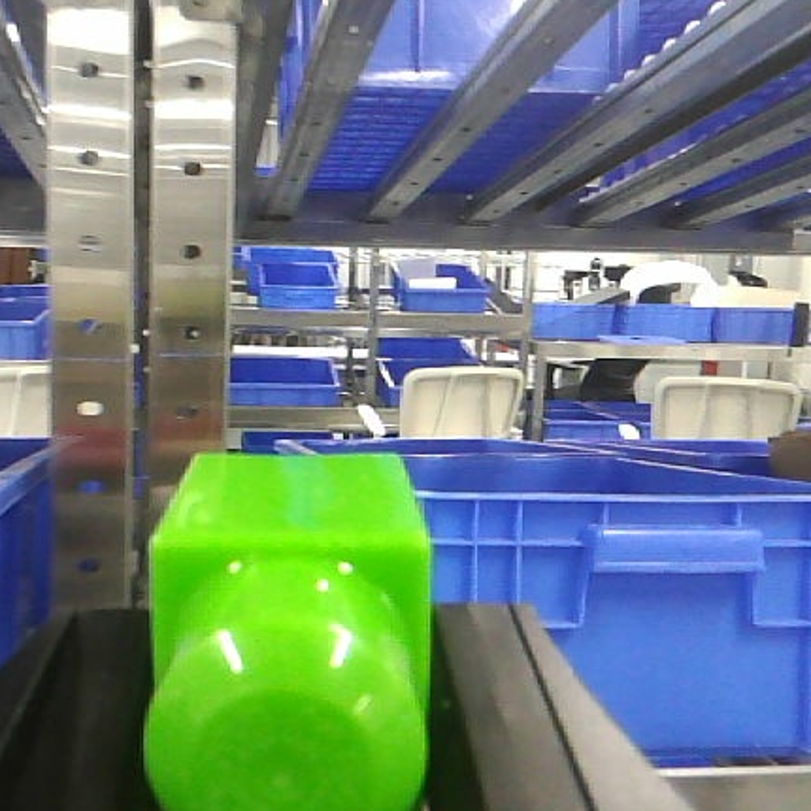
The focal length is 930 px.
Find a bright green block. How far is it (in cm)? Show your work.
Location: (291, 564)
Edge pixels: (157, 675), (427, 675)
Apparent span = 427 − 157 = 270 px
Actual span ≈ 2.7 cm
Depth = focal length × actual span ÷ apparent span = 930 × 2.7 ÷ 270 = 9.3 cm
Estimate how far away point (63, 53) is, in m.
0.52
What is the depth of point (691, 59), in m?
0.74
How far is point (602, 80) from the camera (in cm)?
86.5
